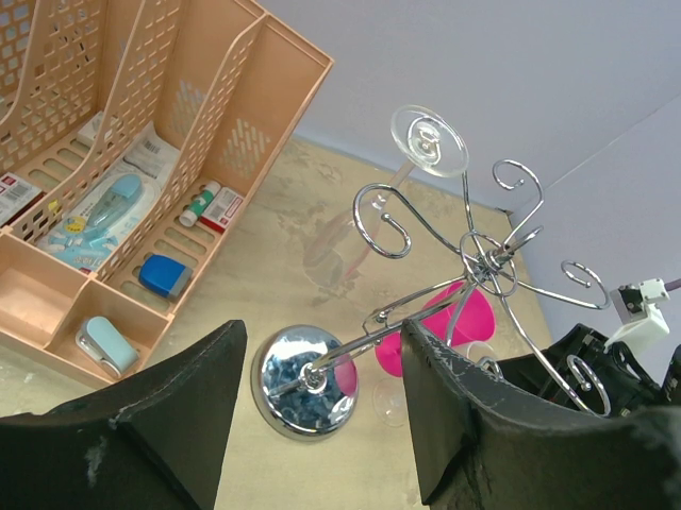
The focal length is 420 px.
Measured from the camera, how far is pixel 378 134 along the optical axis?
827 millimetres

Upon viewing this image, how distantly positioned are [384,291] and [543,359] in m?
0.316

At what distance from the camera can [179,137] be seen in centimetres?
56.3

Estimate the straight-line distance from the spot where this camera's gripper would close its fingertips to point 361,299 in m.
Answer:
0.516

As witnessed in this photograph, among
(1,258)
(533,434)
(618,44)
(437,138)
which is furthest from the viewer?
(618,44)

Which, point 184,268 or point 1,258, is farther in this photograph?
point 184,268

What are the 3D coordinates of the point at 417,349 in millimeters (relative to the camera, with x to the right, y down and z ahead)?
(20, 25, 116)

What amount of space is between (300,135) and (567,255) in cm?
65.4

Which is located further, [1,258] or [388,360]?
[388,360]

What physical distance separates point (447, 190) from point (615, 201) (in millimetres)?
351

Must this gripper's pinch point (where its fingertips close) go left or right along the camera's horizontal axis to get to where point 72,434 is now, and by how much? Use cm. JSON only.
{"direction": "left", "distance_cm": 2.7}

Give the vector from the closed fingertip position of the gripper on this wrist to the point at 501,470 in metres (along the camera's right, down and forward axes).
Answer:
(0.030, 0.004, -0.091)

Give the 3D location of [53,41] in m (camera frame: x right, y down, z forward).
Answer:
(-0.292, -0.217, 0.409)

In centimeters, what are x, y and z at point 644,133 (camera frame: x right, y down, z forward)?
(61.9, -26.0, 84.8)

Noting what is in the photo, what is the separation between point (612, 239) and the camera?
0.860m

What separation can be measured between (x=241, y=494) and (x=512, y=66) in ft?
2.528

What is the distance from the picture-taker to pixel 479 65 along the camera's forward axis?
28.08 inches

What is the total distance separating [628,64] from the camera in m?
0.738

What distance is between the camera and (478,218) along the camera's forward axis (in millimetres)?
979

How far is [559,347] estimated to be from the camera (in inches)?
16.29

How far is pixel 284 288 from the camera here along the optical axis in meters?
0.597

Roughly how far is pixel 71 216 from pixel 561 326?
3.011 feet

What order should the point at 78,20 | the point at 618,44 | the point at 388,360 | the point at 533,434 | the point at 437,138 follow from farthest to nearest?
1. the point at 618,44
2. the point at 388,360
3. the point at 78,20
4. the point at 437,138
5. the point at 533,434

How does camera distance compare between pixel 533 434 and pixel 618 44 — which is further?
pixel 618 44

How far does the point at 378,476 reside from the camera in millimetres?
528

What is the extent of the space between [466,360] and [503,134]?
860 mm

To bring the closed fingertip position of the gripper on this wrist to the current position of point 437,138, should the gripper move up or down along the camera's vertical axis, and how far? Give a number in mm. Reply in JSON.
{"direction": "up", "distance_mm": 117}
